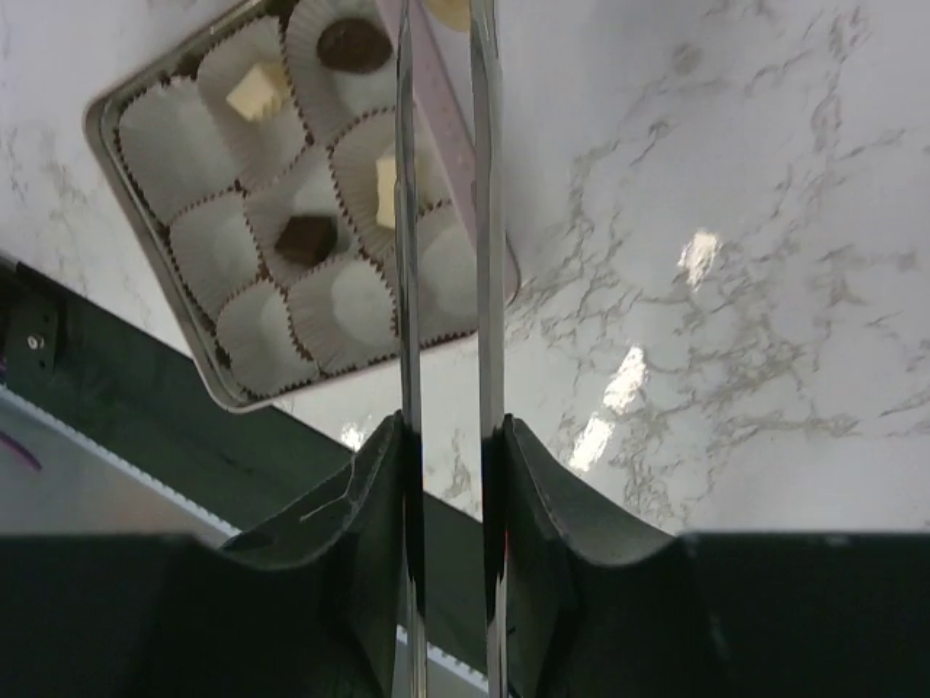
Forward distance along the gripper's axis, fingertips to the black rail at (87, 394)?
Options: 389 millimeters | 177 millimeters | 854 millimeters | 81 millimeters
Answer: 177 millimeters
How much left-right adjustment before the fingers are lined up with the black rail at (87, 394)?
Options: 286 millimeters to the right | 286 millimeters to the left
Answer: 286 millimeters to the left
